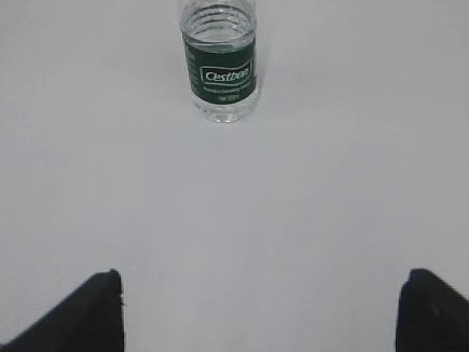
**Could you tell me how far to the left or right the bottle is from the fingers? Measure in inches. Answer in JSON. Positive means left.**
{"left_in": 0.9}

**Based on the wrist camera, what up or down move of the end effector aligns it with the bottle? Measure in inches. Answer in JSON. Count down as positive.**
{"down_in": -1.0}

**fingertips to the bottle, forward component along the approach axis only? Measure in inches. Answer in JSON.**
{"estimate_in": 11.8}

